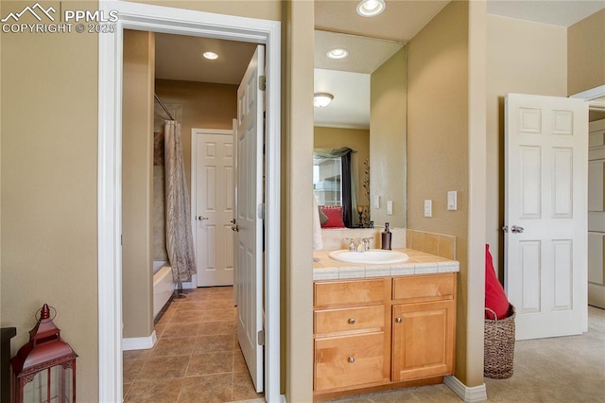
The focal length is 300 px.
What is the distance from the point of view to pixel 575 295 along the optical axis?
2.62m

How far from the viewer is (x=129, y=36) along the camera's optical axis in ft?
8.01

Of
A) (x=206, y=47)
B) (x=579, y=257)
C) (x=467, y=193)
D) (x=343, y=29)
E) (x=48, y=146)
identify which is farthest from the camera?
(x=206, y=47)

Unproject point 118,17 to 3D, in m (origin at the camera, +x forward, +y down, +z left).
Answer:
(1.53, -0.94, 0.94)

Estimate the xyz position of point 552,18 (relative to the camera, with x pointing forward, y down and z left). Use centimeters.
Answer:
(261, -159, -218)

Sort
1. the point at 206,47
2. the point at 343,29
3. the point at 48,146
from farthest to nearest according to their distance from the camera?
the point at 206,47 > the point at 343,29 > the point at 48,146

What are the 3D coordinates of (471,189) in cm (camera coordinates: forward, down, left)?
(177, -7, -100)

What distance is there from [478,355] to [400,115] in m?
1.73

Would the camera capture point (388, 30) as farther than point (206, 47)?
No

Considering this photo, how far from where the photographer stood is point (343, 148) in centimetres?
234

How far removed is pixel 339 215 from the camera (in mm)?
2301

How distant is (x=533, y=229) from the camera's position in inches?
99.1

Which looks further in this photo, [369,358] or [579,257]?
[579,257]

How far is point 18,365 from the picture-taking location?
134 cm

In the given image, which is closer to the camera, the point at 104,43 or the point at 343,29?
the point at 104,43

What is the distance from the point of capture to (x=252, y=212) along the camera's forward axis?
186 cm

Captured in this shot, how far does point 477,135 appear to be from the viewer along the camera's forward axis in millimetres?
1789

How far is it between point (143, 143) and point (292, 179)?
1571 mm

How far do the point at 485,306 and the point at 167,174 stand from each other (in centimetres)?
348

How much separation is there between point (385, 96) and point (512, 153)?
1.16 meters

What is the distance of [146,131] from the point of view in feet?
8.02

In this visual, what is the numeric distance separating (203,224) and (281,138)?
2794 millimetres

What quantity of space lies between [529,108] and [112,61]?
120 inches
